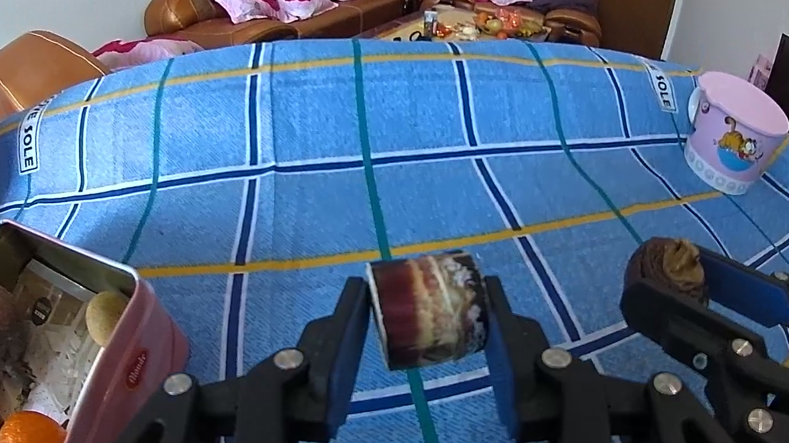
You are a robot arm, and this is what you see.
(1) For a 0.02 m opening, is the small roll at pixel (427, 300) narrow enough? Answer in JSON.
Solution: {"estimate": false}
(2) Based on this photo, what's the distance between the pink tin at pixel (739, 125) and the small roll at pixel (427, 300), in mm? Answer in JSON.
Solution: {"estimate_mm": 309}
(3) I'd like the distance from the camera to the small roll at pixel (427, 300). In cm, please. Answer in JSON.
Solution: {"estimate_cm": 9.5}
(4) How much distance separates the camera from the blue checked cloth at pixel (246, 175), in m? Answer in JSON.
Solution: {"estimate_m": 0.232}
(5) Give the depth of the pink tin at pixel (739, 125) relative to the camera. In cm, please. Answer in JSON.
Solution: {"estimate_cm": 22.9}
